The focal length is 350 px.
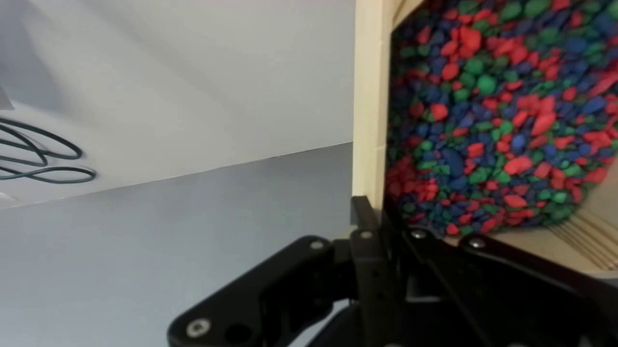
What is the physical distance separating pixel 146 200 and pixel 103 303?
0.23m

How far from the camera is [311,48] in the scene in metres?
0.38

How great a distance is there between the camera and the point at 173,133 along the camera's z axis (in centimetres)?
59.6

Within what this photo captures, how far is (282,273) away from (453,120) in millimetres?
143

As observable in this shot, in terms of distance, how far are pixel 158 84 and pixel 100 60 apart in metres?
0.07

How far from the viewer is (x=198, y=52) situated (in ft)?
1.34

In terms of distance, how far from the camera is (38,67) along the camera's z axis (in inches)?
19.19

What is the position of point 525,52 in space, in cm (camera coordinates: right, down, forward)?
(10.9, -6.3, 18.1)

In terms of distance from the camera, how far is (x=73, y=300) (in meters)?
0.82

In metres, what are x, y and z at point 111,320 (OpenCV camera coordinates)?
(-0.395, 0.288, 0.703)

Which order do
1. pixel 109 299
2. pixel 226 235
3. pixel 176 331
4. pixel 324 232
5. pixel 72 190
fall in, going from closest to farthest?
1. pixel 176 331
2. pixel 324 232
3. pixel 226 235
4. pixel 109 299
5. pixel 72 190

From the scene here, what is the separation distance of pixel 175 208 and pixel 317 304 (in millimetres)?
664

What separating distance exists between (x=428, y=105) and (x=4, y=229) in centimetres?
157.4

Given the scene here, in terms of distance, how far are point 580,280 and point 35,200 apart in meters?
1.42

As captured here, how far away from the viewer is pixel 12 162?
84.7 centimetres

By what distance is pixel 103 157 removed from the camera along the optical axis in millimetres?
748

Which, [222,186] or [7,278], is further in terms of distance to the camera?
[7,278]

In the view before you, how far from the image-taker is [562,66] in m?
0.18

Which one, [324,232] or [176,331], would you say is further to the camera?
[324,232]

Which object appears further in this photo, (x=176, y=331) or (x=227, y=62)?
(x=227, y=62)

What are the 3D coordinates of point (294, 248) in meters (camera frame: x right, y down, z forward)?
(-0.006, 0.024, 0.117)

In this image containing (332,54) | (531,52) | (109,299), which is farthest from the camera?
(109,299)

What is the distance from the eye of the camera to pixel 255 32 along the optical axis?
0.37 metres
